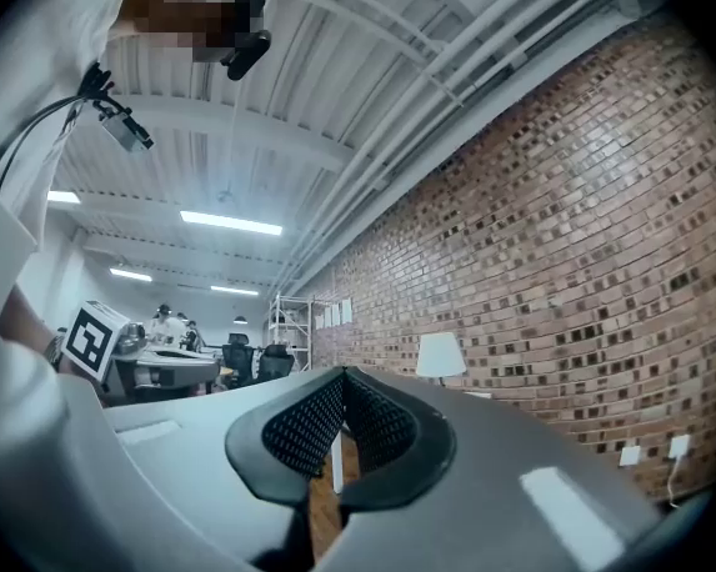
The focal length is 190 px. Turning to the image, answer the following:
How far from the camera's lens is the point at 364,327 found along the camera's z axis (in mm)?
1966

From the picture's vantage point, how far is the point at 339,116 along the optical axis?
1.388m

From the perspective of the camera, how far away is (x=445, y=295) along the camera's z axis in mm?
1227

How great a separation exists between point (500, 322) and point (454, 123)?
1.576 m

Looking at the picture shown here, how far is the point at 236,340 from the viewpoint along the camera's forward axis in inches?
96.86

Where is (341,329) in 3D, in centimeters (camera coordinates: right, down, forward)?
(-20.3, 55.2, 236.7)

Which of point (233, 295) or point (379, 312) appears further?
point (233, 295)

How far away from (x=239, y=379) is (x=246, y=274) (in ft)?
10.072

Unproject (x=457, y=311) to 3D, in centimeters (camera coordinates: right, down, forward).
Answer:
(63.8, 16.7, 113.5)

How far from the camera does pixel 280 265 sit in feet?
14.337

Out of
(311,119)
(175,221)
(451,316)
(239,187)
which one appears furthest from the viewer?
(175,221)

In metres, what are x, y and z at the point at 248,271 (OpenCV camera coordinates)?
(-2.849, -0.352, 4.408)

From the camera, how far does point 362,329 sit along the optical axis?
1.988 metres

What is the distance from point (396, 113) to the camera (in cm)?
104.6

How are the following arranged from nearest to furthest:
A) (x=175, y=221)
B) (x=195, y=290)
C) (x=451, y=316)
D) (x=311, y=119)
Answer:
(x=451, y=316), (x=311, y=119), (x=175, y=221), (x=195, y=290)

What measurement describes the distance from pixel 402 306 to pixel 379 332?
1.243 feet

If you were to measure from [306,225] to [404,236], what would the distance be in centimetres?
196.1

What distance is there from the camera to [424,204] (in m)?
1.450

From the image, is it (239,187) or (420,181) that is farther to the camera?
(239,187)

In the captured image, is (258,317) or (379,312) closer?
(379,312)

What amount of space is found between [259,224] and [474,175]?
6.920 ft

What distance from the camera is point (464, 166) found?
1135mm

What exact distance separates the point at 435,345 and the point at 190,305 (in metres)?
6.181
